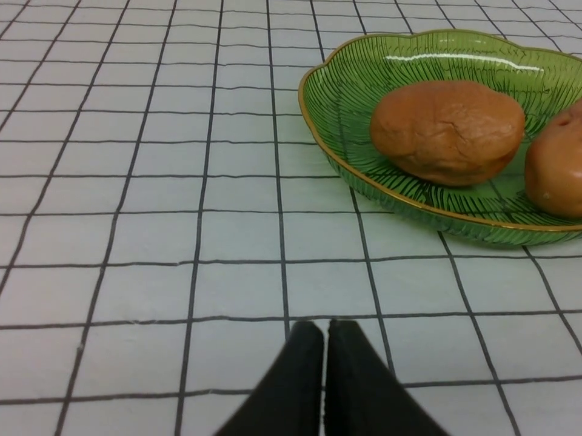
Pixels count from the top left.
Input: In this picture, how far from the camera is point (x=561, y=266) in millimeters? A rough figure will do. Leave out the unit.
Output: 308
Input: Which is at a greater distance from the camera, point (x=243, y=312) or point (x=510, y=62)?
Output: point (x=510, y=62)
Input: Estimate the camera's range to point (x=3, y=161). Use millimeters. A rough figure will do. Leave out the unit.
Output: 367
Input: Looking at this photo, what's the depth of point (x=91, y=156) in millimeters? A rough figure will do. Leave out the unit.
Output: 375
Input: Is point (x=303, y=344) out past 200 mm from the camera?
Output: Nope.
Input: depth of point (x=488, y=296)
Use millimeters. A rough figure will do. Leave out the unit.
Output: 290
